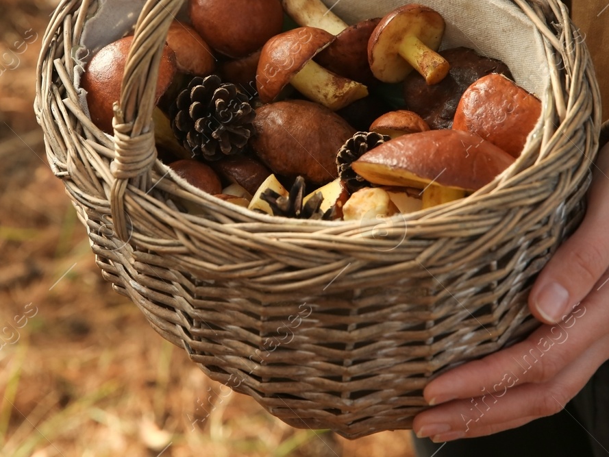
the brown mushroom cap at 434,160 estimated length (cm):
7.6
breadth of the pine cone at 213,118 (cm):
4.4
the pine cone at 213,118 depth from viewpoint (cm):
60.9
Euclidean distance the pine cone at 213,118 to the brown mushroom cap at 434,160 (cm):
13.4
